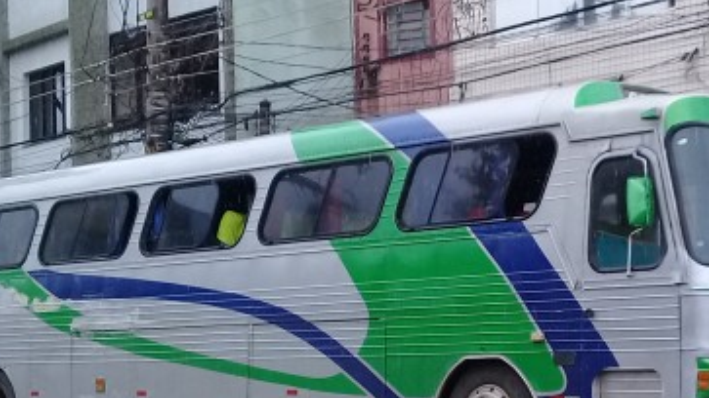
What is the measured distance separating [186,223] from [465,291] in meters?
4.02

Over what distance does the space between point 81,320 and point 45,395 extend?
115 cm

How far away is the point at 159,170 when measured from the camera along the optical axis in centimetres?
1758

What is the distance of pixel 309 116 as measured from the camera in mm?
29112

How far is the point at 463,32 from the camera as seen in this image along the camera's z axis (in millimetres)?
25930

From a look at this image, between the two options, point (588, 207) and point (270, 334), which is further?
point (270, 334)

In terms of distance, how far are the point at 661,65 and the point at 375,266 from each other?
9.15 metres

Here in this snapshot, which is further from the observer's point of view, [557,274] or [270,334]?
[270,334]

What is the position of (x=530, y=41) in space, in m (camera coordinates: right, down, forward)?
(2.67, -2.39, 24.93)

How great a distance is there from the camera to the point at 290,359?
1590 cm

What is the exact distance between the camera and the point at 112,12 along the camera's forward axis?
32332mm

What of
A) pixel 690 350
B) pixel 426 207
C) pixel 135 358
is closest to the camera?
pixel 690 350

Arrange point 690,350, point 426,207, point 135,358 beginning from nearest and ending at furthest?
1. point 690,350
2. point 426,207
3. point 135,358

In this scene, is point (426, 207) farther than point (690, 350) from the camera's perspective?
Yes

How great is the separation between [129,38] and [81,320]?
14.2 metres

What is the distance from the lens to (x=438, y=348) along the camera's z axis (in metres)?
14.5

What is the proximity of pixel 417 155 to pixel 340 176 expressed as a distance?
102 centimetres

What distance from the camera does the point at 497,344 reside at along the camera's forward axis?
14.0 metres

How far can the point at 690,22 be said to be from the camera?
22558 mm

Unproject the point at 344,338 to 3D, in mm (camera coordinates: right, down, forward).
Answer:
(-92, 1310, 15358)

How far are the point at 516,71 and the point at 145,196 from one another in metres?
8.99

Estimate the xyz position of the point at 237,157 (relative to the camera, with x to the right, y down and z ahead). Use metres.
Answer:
(-1.19, -0.43, 16.69)

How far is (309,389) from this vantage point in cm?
1565
